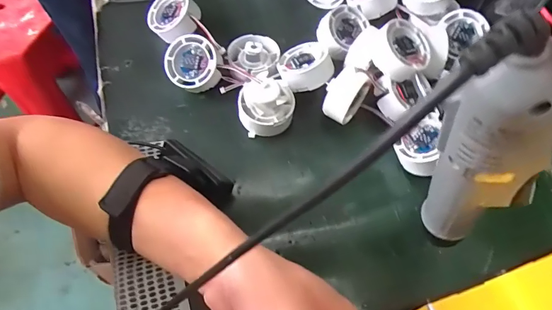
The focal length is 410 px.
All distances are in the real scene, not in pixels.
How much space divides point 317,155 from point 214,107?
0.390 feet

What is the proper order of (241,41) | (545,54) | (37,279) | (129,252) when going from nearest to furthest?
(545,54) → (129,252) → (241,41) → (37,279)

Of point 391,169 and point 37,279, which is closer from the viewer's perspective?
point 391,169

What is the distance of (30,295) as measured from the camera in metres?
1.051

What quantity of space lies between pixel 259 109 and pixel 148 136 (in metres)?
0.116

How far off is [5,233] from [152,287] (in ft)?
3.253

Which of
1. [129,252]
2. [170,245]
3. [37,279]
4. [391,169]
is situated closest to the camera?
[170,245]

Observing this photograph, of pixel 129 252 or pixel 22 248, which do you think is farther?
pixel 22 248

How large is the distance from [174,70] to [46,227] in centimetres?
89.9

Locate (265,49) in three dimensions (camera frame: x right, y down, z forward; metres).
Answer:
(-0.012, -0.113, 0.435)

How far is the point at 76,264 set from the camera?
3.574 ft

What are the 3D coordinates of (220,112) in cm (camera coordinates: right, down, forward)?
(-5.7, -4.4, 42.1)

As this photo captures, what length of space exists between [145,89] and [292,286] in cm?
29.3

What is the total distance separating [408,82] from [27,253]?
43.31 inches

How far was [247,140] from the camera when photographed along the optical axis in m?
0.406

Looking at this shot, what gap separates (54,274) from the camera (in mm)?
1067

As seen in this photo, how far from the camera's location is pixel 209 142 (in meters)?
0.404

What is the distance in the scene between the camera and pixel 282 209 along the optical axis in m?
0.384

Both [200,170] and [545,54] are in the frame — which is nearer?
[545,54]

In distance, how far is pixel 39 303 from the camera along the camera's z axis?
1.044 metres

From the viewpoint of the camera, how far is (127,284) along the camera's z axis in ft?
1.062

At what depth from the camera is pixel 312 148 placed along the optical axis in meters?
0.404

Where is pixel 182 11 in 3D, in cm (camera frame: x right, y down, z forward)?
(-10.0, -15.3, 43.6)
